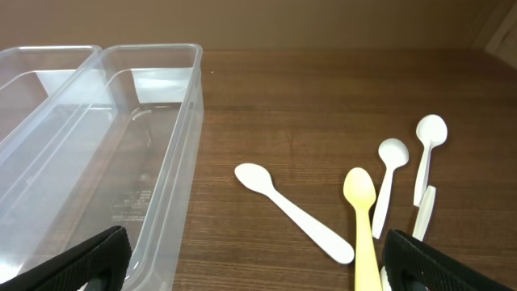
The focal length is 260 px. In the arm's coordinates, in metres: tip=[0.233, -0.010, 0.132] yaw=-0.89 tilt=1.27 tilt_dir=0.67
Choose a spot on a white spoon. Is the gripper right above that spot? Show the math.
White spoon: at (431, 128)
Where the gripper would land: below the image
Error right in the image ~ 0.240 m
Error up in the image ~ 0.231 m
Image right, in the arm's axes = (cos(yaw), sin(yaw)) = (cos(-0.89), sin(-0.89)) = (0.629, -0.777)
Image up, in the arm's axes = (-sin(yaw), cos(yaw)) = (0.777, 0.629)
Move = error right * image right + error up * image up = 0.240 * (0.629, -0.777) + 0.231 * (0.777, 0.629) = (0.330, -0.041) m
Goal = tip + move = (0.233, -0.010) + (0.330, -0.041) = (0.563, -0.051) m
Length of the move = sqrt(0.330**2 + (-0.041)**2) = 0.333 m
Lined up (within 0.02 m)? 0.333 >= 0.02, so no
